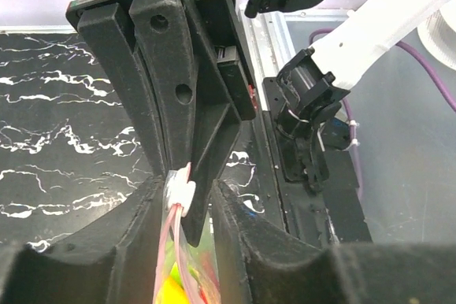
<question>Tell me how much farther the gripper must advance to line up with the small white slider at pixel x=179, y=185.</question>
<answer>8 millimeters</answer>
